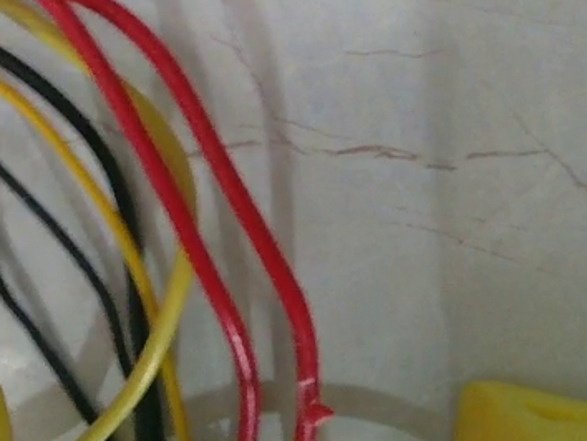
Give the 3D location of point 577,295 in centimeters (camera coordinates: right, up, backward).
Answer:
(3.8, -1.0, -9.4)

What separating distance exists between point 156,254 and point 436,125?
0.147 feet

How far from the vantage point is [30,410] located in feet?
0.340

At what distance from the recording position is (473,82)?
90mm

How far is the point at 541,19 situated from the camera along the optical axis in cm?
8.8

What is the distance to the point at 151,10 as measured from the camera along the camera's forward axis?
92 mm

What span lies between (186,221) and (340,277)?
2.4cm

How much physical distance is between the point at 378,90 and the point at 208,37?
2.5 cm

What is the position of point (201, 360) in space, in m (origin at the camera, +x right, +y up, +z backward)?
(-0.014, -0.021, -0.100)

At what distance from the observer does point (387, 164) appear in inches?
3.66

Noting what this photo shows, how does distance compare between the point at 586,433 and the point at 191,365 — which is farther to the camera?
the point at 191,365

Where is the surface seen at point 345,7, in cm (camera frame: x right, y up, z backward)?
(0.7, 3.0, -9.0)

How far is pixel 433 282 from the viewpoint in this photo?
0.313 ft

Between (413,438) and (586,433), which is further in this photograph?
(413,438)

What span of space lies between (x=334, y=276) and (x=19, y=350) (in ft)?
0.170

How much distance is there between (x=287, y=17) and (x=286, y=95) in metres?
0.011

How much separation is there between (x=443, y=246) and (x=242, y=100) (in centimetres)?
3.5

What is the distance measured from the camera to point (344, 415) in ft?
0.326

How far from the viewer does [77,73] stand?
0.094m

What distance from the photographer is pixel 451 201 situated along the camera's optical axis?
93 mm
